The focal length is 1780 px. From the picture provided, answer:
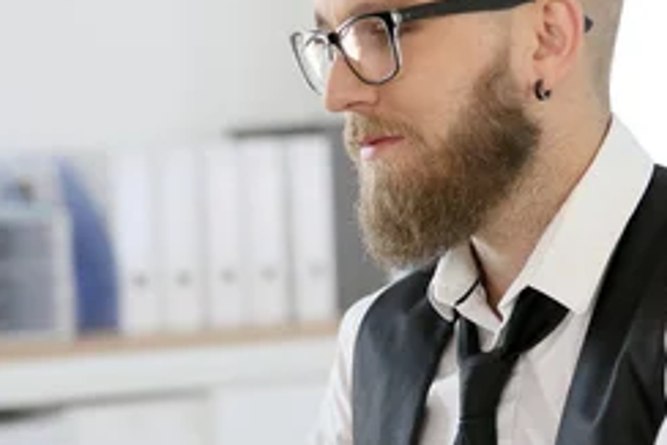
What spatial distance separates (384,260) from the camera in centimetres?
149

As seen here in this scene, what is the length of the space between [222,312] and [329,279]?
0.22m

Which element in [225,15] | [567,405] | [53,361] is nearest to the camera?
[567,405]

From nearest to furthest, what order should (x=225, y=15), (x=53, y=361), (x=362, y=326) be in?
(x=362, y=326)
(x=53, y=361)
(x=225, y=15)

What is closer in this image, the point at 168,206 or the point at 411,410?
the point at 411,410

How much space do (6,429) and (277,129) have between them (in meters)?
0.82

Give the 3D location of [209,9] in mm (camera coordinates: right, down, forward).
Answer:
(-256, -438, 3671)

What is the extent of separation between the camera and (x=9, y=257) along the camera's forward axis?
3.18 meters

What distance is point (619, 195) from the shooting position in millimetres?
1403

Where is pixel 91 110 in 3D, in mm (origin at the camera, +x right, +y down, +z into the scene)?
(-485, -225, 3562)

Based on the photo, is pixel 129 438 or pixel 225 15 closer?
pixel 129 438

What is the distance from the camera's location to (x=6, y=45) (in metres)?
3.50

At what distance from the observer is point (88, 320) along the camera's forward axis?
11.4 ft

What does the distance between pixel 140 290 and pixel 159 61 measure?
566 millimetres

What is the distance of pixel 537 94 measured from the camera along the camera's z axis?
1456mm

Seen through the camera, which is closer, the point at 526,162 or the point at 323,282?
the point at 526,162

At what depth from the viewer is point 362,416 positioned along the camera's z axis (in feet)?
4.98

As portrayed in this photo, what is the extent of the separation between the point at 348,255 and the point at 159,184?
408 millimetres

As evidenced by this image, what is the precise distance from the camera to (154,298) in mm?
3293

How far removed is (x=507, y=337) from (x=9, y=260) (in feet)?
6.38

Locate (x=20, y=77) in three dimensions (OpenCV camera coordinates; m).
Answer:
(-0.62, -0.29, 3.50)

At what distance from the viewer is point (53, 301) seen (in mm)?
3216
